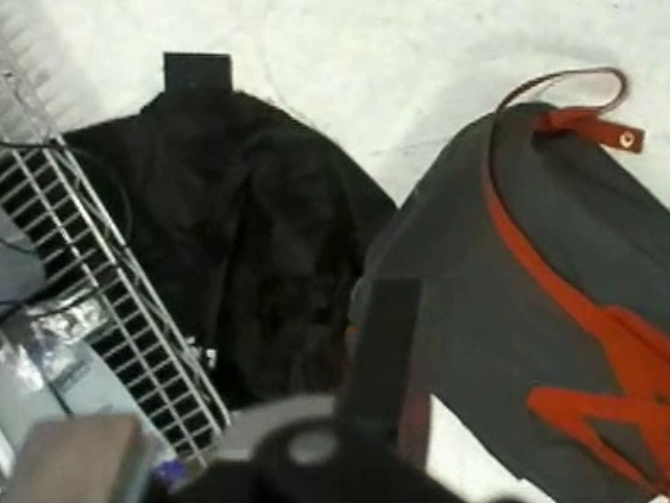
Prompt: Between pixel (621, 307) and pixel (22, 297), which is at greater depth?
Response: pixel (22, 297)

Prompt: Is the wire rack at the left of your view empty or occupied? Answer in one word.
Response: Occupied

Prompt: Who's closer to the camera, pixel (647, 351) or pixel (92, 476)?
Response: pixel (92, 476)

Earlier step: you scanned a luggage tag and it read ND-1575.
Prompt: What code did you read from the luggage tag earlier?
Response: The luggage tag read ND-1575.

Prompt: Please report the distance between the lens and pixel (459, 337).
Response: 46.8 inches

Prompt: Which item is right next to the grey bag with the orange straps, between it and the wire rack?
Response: A black fabric bag is next to it, between it and the wire rack.

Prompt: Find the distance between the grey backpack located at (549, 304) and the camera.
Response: 44.7 inches

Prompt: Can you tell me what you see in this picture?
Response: I see a black fabric item and a grey bag with orange-red straps on a pale surface, with a metal wire rack holding some items at the left and part of a gripper at the bottom.

